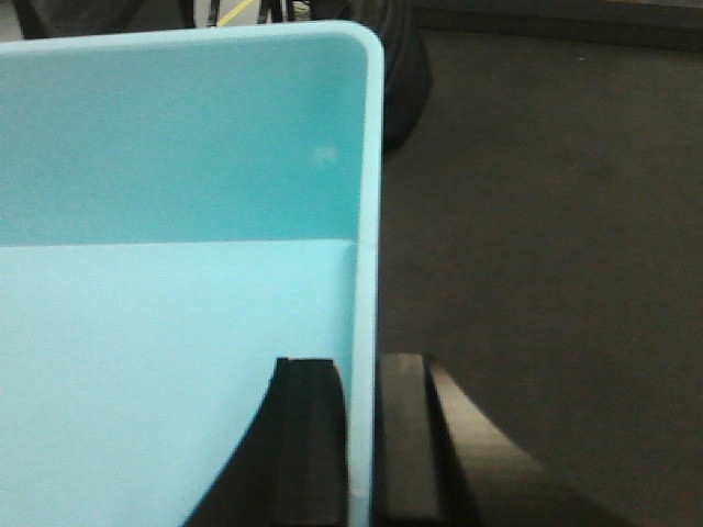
A straight line from the conveyor start at (549,220) to pixel (611,148) would be 19 cm long.
Pixel (157,472) and pixel (260,163) sit about 12 cm from each other.
Compared with pixel (260,163), pixel (421,192) is farther from the lens by 52 cm.
The picture puts the conveyor start at (549,220) at a depth of 68 cm.
